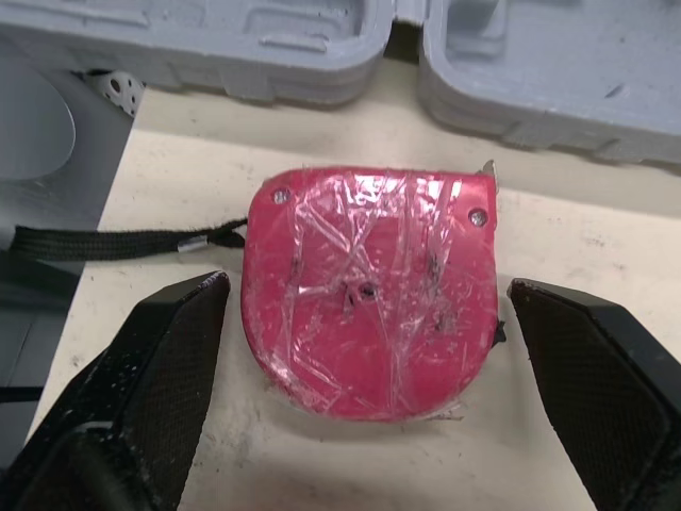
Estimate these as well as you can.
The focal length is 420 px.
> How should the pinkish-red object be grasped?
By its left and right sides, gently.
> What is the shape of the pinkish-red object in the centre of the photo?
It is roughly square, with a flat upper edge and a rounded lower edge.
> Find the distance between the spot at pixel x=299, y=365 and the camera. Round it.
8 centimetres.
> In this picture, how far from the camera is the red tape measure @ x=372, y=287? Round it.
8 centimetres.
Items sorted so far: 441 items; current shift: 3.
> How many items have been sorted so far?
So far, 441 items have been sorted.
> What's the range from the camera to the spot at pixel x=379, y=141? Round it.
11 centimetres.
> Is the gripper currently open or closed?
It is open.
